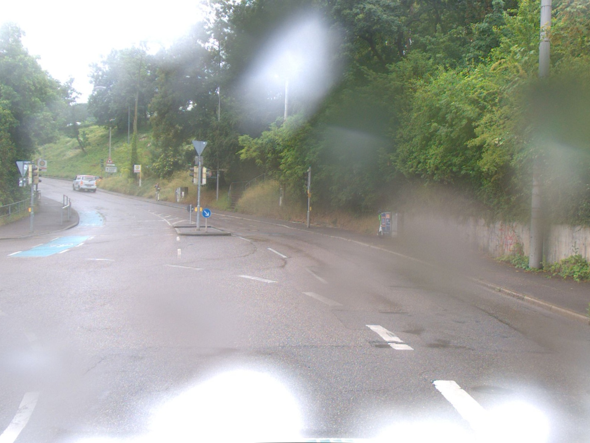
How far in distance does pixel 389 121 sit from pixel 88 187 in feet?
181

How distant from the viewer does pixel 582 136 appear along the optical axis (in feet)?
38.2

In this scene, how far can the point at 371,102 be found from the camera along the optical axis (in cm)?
2698

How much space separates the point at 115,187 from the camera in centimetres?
7594

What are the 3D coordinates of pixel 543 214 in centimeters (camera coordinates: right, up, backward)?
(635, 17, -1516)

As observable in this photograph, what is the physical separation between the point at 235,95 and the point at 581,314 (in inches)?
2075

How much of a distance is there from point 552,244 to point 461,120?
18.2 ft

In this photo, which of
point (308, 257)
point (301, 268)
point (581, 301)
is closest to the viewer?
point (581, 301)

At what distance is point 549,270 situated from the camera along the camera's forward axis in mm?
14695

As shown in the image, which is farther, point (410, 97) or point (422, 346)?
point (410, 97)

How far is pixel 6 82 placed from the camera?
35.8 metres

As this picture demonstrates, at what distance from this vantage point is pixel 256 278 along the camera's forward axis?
13.3 meters

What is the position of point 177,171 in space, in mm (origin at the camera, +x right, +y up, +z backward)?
(-13412, 5474, -68003)

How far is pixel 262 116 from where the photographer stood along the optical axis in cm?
5321

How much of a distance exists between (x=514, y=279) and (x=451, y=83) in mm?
8867

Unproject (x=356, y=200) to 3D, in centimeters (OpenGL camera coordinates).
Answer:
(337, 108, -3244)

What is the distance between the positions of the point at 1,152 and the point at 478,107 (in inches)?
1030

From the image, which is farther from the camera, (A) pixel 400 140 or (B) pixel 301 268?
(A) pixel 400 140

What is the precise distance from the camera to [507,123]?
643 inches

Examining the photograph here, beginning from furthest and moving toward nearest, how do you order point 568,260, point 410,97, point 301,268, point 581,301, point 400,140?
point 410,97, point 400,140, point 301,268, point 568,260, point 581,301

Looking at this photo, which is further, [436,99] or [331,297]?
[436,99]

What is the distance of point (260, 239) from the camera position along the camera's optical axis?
25.9m

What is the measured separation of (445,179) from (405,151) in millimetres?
1784
